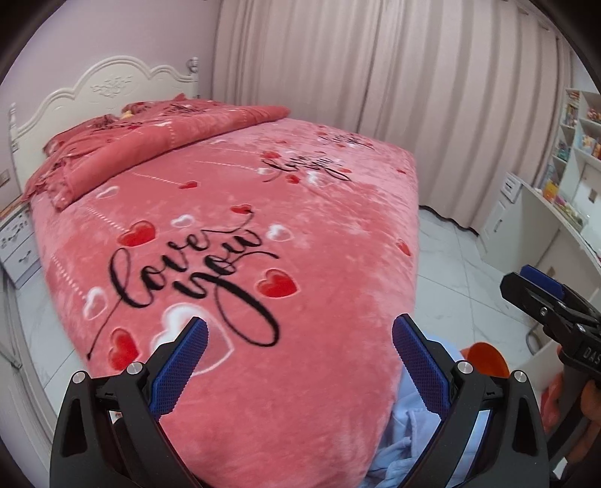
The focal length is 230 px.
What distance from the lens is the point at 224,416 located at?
185mm

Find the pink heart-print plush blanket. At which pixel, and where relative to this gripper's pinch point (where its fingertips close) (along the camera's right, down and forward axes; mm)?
(240,233), offset (-107, -82, 291)

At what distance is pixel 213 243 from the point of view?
1.286ft

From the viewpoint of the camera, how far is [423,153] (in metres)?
1.557

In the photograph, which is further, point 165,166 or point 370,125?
point 370,125

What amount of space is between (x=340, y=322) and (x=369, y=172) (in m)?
0.669

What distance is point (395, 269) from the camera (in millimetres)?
411

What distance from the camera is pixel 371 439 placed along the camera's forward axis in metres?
0.201

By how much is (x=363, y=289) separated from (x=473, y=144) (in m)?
1.873

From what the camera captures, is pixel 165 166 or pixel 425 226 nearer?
pixel 165 166

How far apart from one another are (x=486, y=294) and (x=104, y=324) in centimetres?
178.3

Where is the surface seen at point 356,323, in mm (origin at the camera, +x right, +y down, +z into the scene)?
(79, 89, 301)

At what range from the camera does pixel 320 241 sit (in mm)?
423

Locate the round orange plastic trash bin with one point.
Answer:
[486,359]

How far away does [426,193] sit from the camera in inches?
68.80

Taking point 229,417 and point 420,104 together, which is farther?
point 420,104

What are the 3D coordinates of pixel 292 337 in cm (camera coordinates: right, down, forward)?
(-0.7, 9.6, 26.9)

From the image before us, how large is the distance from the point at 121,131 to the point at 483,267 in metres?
2.466

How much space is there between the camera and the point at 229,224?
437mm
